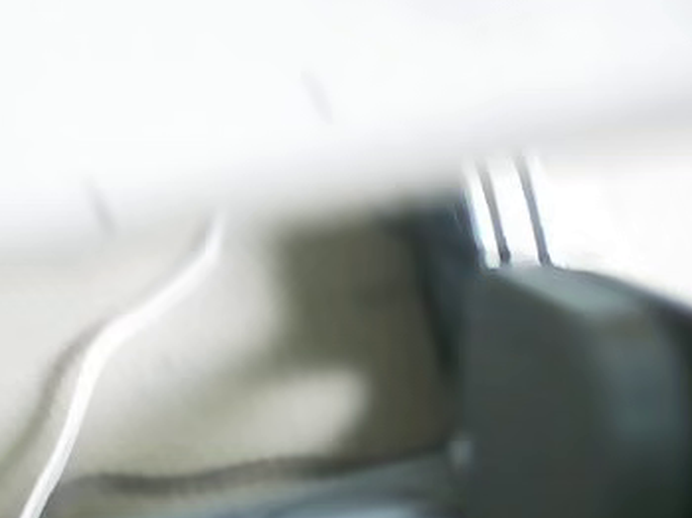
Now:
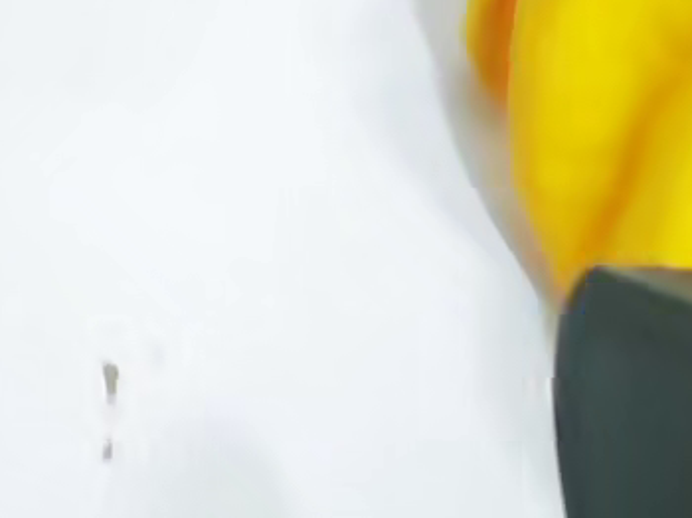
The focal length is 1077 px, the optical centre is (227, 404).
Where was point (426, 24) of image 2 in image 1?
out of view
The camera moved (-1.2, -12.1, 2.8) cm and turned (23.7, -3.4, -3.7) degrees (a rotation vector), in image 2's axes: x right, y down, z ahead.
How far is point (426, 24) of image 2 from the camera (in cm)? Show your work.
Same point in image 1: out of view, so can't triangulate
Estimated depth ~ 26.2 cm
